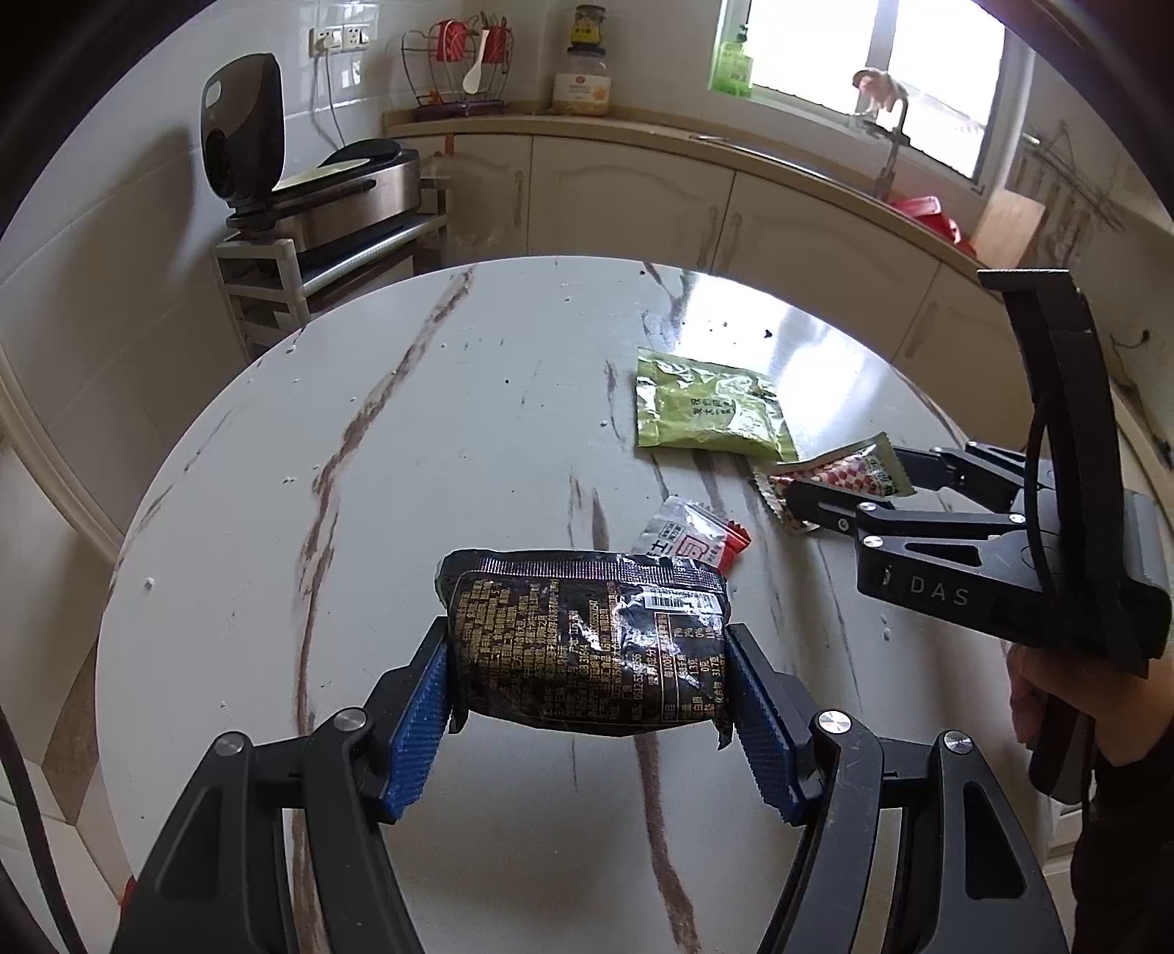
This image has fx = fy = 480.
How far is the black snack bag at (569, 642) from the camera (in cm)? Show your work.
Real size ≈ 6.4 cm
Endpoints: (449, 634), (724, 654)
Size in the image = √((724 - 449)² + (654 - 634)²) = 276 px
Depth = focal length × real size / size in the image = 480 × 6.4 / 276 = 11.1 cm
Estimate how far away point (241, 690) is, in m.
0.173
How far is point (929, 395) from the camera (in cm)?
86.4
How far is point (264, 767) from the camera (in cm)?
6.5
